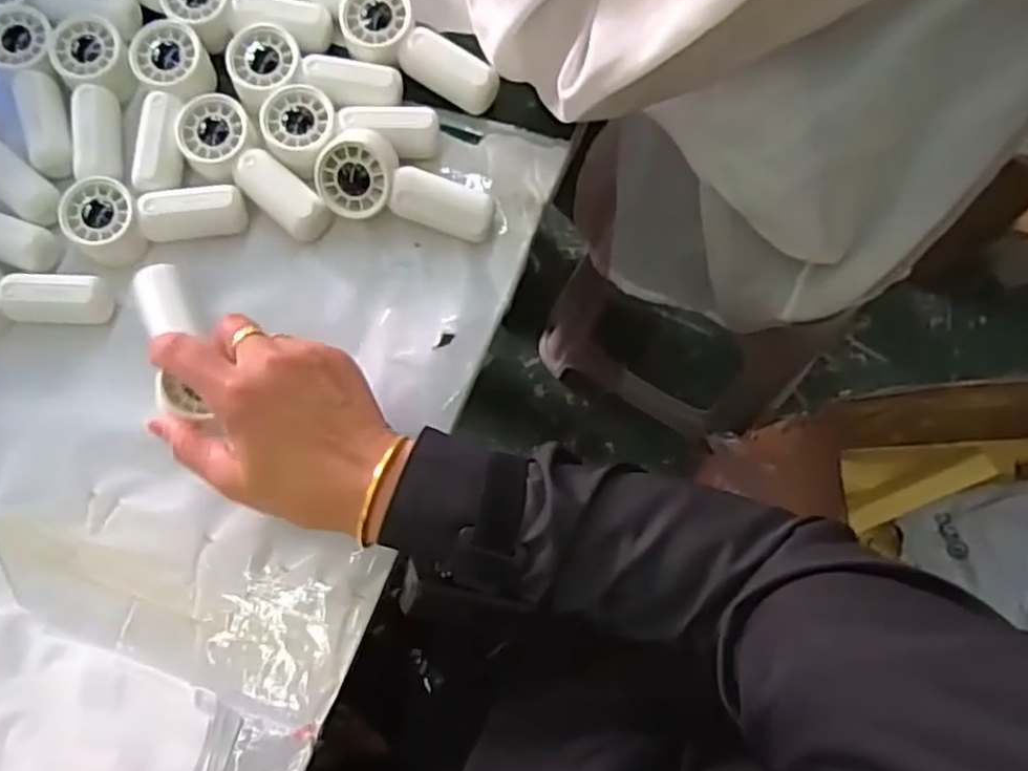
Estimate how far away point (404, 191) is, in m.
0.430
